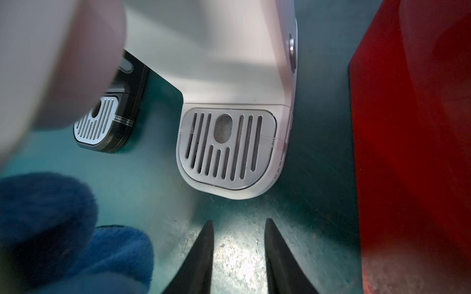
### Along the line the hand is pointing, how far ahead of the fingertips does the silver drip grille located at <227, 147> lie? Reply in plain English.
Around 7.6cm forward.

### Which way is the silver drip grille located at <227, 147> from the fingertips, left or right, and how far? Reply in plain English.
Estimate: 0.8cm to the left.

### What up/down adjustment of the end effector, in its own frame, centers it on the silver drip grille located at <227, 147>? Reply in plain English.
That's 1.5cm up, gripper frame.

